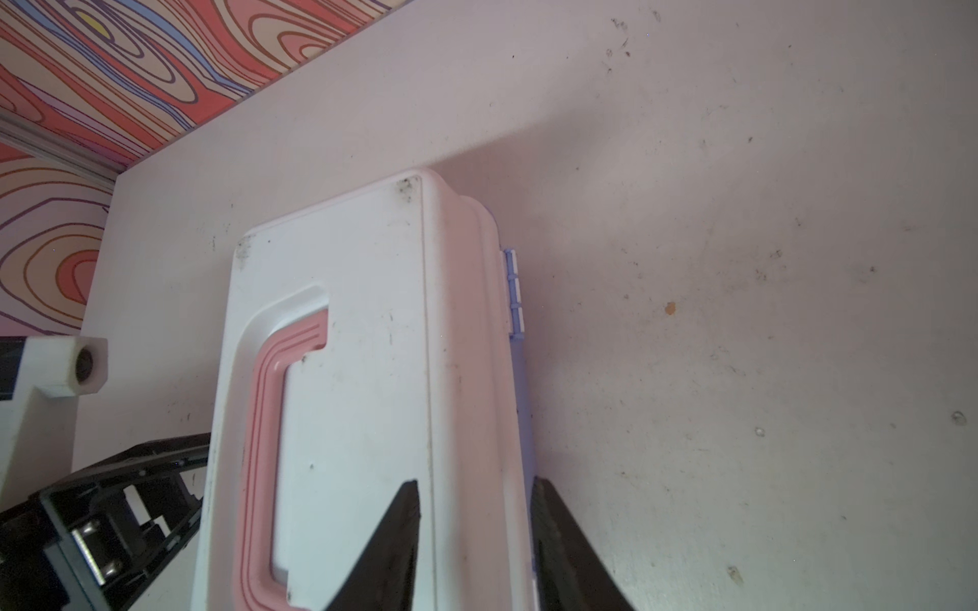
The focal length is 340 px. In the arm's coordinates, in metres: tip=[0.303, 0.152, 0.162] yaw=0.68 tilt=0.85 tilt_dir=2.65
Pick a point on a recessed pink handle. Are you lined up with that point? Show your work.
Recessed pink handle: at (260, 592)
Spot straight below the gripper: (516, 472)
Offset right in the image ≈ -0.118 m
Offset up in the image ≈ -0.050 m
Image right, in the arm's axes = (cos(yaw), sin(yaw)) = (cos(0.68), sin(0.68)) = (0.778, 0.629)
Image up, in the arm's axes = (-sin(yaw), cos(yaw)) = (-0.629, 0.778)
Move = offset right * image right + offset up * image up = -0.118 * (0.778, 0.629) + (-0.050) * (-0.629, 0.778) = (-0.060, -0.113) m
New position = tip + move = (0.303, 0.152) + (-0.060, -0.113) = (0.243, 0.039) m
Distance to move = sqrt((-0.060)^2 + (-0.113)^2) = 0.128 m
Lined up (within 0.02 m)? 0.128 >= 0.02, so no
